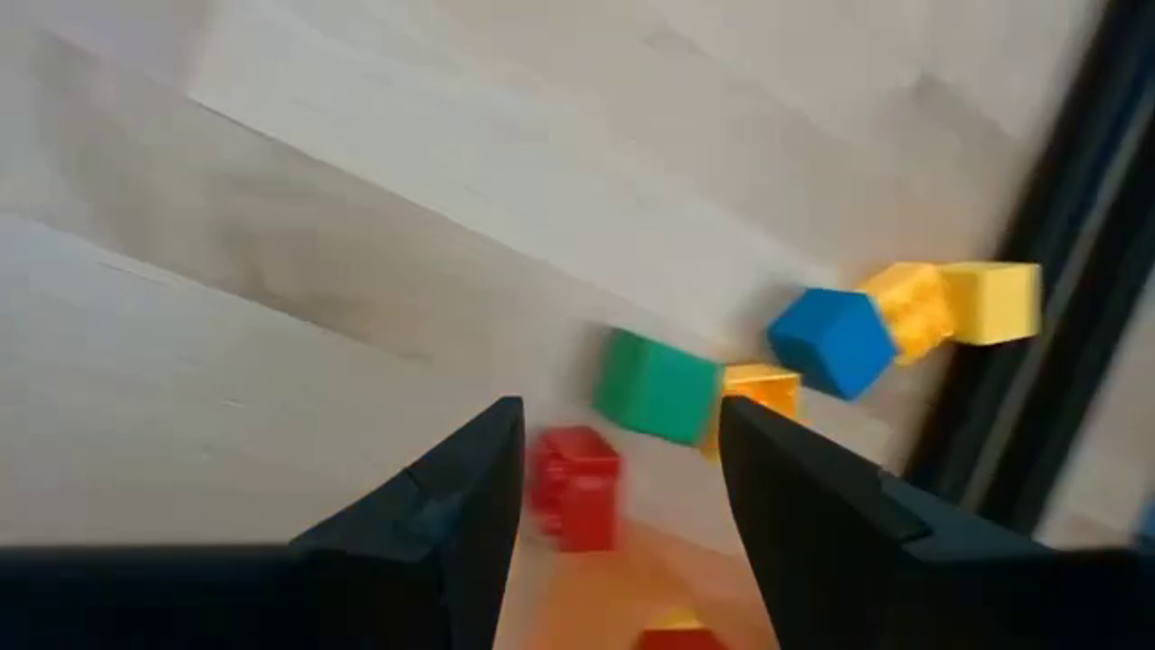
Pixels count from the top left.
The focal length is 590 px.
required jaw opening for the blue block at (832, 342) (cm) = 4.2
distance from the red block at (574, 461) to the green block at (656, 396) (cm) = 3.4
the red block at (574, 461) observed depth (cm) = 19.2
